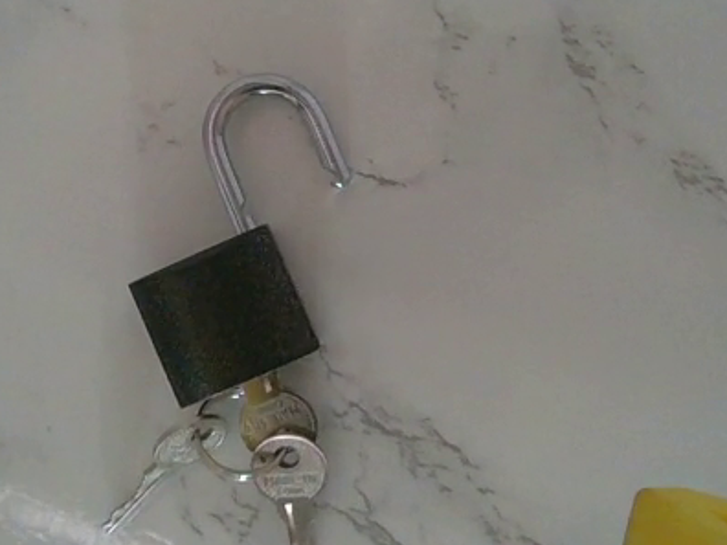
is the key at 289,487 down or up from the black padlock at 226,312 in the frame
Down.
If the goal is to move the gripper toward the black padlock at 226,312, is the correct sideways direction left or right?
Left.
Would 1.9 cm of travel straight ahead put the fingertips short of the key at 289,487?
Yes.
